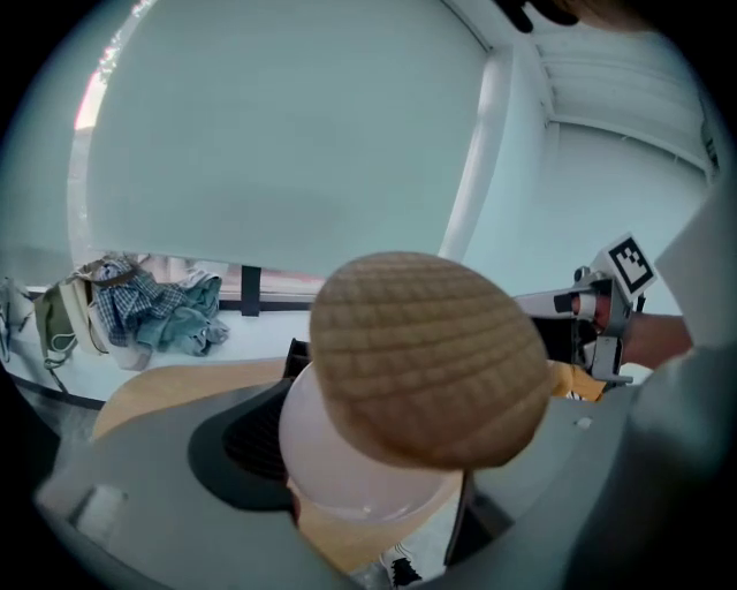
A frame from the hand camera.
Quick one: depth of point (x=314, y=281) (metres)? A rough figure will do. I'd estimate 1.05 m.
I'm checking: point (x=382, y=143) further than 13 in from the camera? Yes.
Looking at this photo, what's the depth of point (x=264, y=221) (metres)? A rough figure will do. That's 0.53 m.
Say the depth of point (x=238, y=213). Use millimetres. Estimated at 482 mm.
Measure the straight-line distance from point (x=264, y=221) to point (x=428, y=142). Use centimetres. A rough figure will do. Just about 81 cm.
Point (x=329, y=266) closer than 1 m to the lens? Yes.
